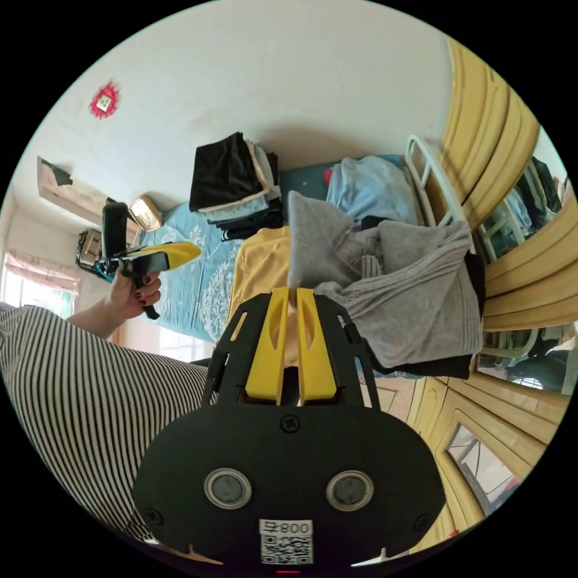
- deeper object, pixel (363, 166) vs pixel (220, 409): pixel (363, 166)
- camera range to pixel (375, 191) (m): 0.60
- pixel (384, 159) to pixel (377, 192) straight line (m): 0.42
- larger camera distance pixel (285, 194) or pixel (377, 192): pixel (285, 194)
- estimated 3D distance, pixel (220, 409) to pixel (375, 191) (m): 0.82
